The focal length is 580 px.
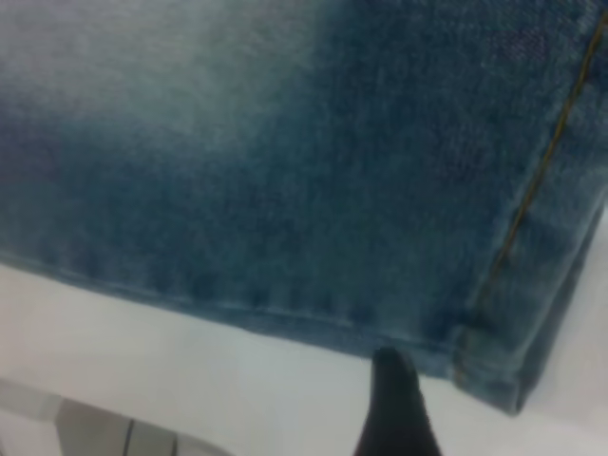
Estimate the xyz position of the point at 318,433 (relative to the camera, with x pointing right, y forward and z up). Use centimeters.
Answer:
(0.8, 22.6, -7.8)

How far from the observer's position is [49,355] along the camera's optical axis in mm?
291

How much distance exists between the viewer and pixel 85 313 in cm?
27.2

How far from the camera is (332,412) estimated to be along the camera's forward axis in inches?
8.65

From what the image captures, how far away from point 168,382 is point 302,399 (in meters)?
0.07

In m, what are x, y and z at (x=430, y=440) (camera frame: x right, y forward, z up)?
(0.020, 0.089, -0.032)

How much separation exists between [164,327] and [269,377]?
5.5 cm

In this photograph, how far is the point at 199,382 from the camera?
24.9 cm

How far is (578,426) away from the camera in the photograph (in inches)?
7.11

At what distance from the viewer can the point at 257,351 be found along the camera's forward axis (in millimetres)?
230

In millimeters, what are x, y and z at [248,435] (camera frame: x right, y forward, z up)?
(-21, 243, -85)

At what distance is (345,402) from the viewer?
0.706 ft

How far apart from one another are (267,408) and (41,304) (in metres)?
0.13

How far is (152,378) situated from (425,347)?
0.14 meters

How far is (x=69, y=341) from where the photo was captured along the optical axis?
0.28 metres

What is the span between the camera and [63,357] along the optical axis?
28.7 centimetres

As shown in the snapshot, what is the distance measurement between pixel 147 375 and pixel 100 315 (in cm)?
3.6
